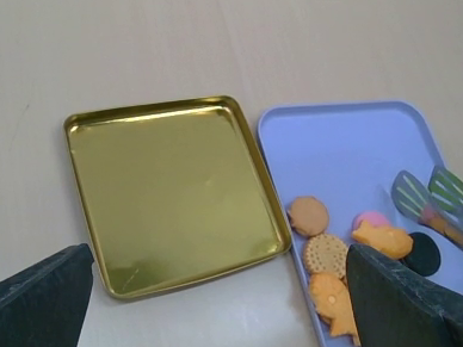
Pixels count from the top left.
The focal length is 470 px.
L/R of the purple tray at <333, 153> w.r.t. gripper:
right
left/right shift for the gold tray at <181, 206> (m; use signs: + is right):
-0.044
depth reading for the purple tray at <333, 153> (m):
0.503
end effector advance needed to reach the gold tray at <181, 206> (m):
0.183
